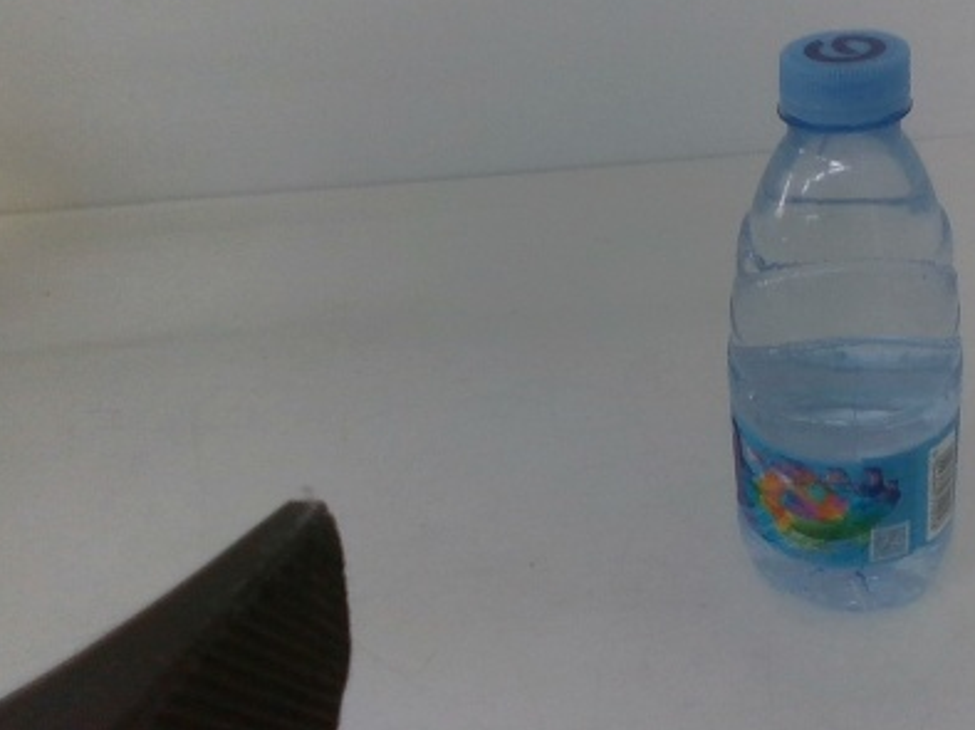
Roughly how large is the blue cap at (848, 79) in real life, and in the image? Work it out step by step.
True size ~ 2.9 cm
Endpoints: (780, 79), (909, 79)
Apparent size = 909 - 780 = 129 px
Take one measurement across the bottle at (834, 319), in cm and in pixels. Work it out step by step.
True size ~ 5.8 cm
Endpoints: (731, 319), (958, 319)
Apparent size = 958 - 731 = 227 px
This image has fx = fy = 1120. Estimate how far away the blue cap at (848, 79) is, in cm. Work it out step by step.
Distance from the camera = focal length * true size / apparent size = 1120 * 2.9 / 129 = 25.2 cm
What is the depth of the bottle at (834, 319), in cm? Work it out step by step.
Distance from the camera = focal length * true size / apparent size = 1120 * 5.8 / 227 = 28.6 cm
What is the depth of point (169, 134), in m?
0.64
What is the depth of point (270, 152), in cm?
64.7
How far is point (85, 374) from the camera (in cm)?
49.0
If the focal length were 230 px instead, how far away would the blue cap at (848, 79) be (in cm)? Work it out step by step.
Distance from the camera = focal length * true size / apparent size = 230 * 2.9 / 129 = 5.2 cm
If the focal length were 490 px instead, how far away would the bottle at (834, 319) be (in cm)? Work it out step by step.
Distance from the camera = focal length * true size / apparent size = 490 * 5.8 / 227 = 12.5 cm
